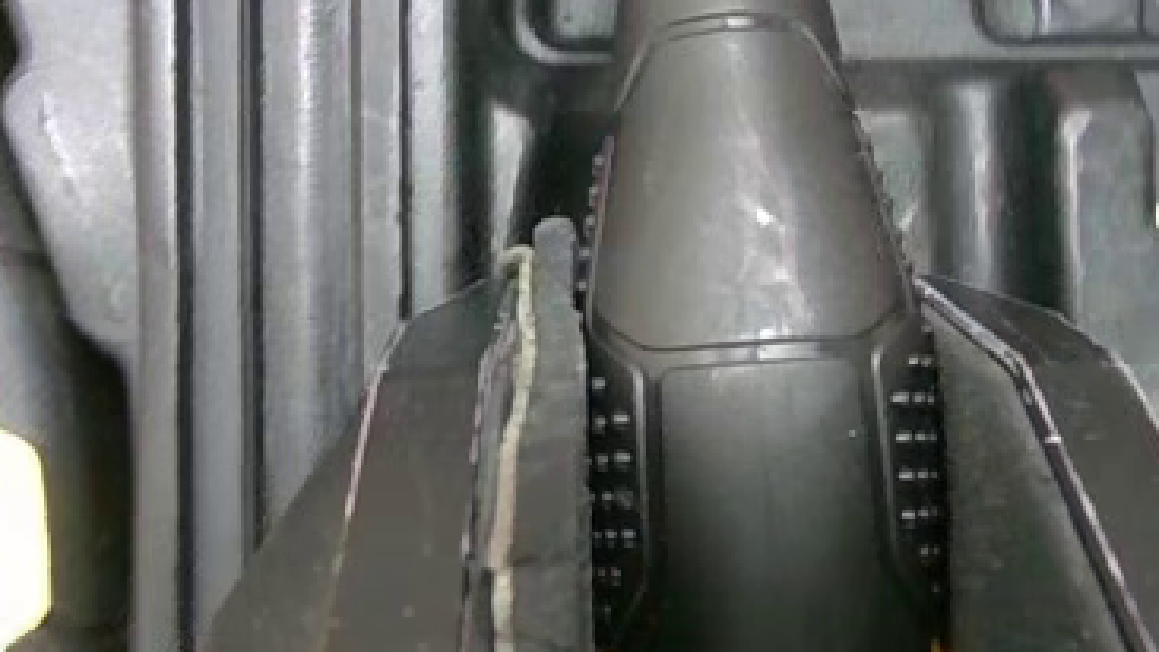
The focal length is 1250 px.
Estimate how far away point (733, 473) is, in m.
0.077
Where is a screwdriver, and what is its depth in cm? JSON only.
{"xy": [748, 454], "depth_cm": 7.7}
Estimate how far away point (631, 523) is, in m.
0.078
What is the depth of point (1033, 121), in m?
0.114
